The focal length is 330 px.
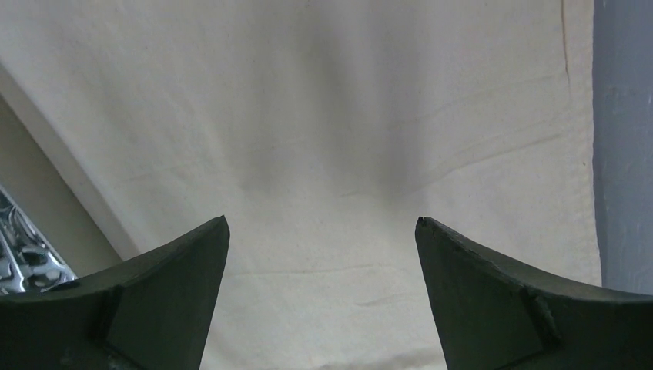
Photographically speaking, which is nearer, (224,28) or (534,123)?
(224,28)

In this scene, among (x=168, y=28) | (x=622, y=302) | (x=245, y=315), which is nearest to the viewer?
(x=622, y=302)

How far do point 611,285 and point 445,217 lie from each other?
0.130 m

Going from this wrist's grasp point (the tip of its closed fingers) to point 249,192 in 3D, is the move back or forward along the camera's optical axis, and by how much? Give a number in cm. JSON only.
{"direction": "forward", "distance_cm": 2.4}

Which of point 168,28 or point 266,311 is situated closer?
point 168,28

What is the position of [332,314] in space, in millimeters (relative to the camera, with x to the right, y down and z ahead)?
(5, 80, 207)

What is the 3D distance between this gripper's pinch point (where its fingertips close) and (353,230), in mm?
43

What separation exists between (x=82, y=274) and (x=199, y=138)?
0.311 ft

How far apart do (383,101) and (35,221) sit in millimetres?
185

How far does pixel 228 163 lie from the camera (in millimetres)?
167

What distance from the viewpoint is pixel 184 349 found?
4.06 inches

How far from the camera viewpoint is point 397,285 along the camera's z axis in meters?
0.205

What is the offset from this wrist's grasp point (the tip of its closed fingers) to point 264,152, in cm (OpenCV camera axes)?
(-2.9, -3.4, 1.8)

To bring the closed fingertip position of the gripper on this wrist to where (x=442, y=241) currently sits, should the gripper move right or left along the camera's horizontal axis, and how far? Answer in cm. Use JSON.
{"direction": "right", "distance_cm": 4.3}

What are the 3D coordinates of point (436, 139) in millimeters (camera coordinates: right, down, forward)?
(59, -25, 177)

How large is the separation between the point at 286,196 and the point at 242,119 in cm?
4.5

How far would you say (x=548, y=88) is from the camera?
174mm

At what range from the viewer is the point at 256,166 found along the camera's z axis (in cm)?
16.9

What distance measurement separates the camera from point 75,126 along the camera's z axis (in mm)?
153

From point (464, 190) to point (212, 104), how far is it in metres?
0.143

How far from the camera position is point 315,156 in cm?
17.1

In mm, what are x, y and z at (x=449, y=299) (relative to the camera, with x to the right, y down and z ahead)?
(41, 38, 110)

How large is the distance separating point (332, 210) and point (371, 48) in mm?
84

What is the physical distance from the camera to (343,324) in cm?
21.0

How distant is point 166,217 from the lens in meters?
0.173

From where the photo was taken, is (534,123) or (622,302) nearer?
(622,302)

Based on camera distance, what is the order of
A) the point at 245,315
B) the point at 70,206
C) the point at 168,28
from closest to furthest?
the point at 168,28, the point at 70,206, the point at 245,315
